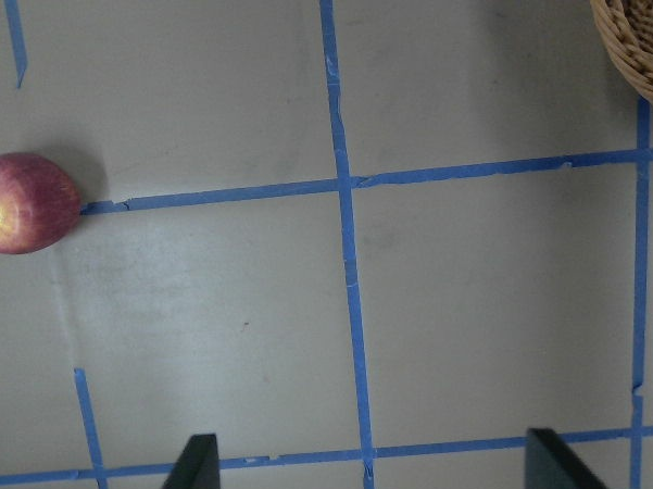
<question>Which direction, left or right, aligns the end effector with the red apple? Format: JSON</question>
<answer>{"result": "left"}</answer>
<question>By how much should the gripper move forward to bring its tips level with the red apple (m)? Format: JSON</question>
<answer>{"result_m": 0.202}</answer>
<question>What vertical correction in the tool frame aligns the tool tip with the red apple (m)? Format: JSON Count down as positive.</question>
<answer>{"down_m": -0.078}</answer>
